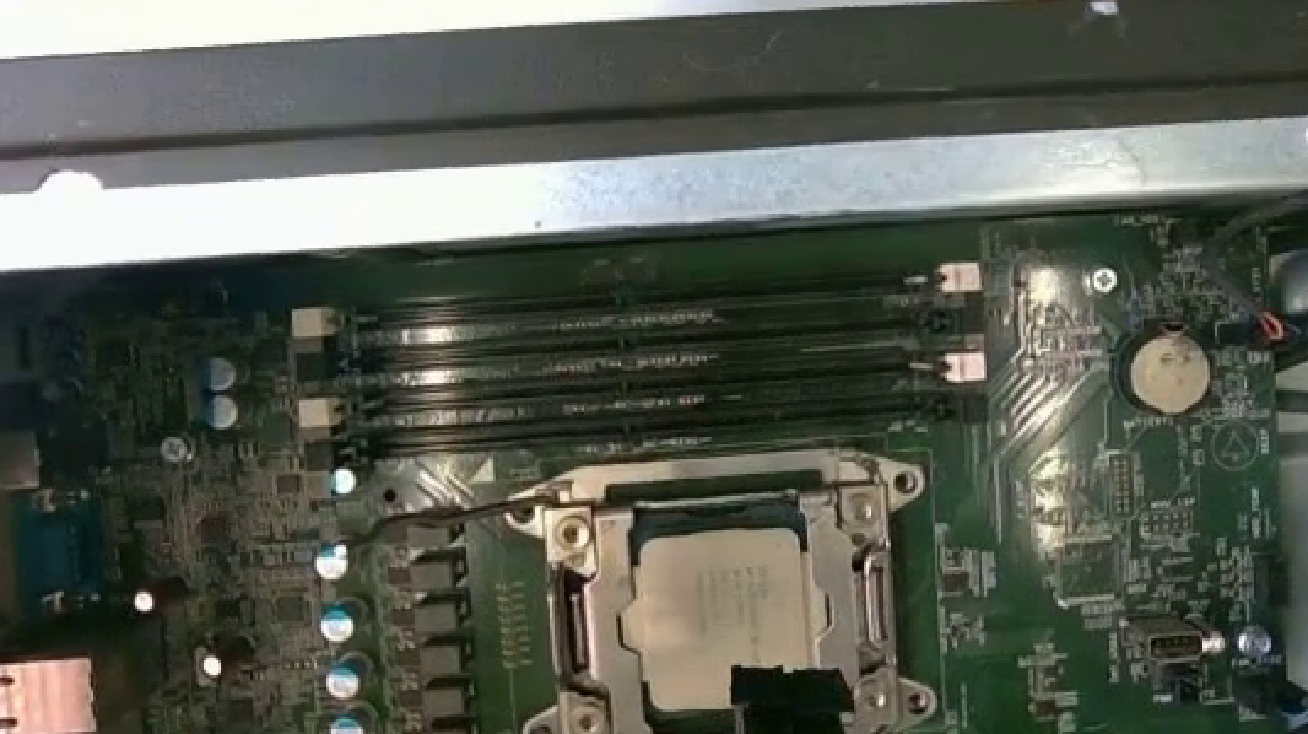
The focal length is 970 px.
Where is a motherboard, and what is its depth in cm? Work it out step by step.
Pixel: (396, 536)
Edge pixels: (19, 598), (1276, 531)
Size in the image = √((1276 - 19)² + (598 - 531)²) = 1259 px
True size ≈ 30.8 cm
Depth = focal length · true size / size in the image = 970 · 30.8 / 1259 = 23.7 cm
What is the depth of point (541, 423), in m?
0.238
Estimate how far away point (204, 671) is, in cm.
23.4
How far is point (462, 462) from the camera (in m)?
0.239
